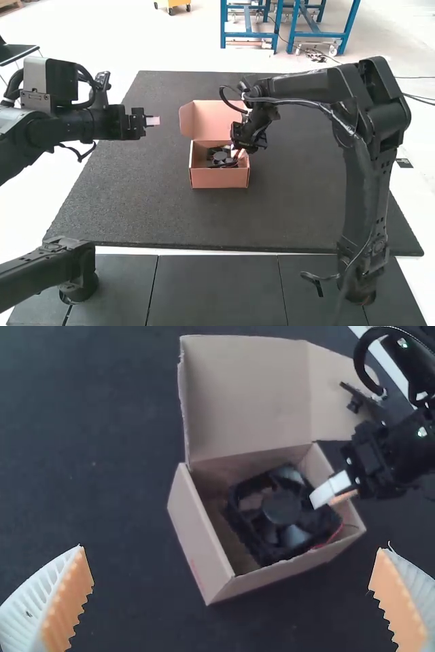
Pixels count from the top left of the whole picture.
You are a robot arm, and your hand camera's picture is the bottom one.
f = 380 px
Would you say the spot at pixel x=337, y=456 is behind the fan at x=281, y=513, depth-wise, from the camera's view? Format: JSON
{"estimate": true}
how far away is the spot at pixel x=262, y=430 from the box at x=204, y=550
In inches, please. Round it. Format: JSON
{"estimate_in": 6}
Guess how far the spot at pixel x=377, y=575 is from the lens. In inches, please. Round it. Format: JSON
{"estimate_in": 5}
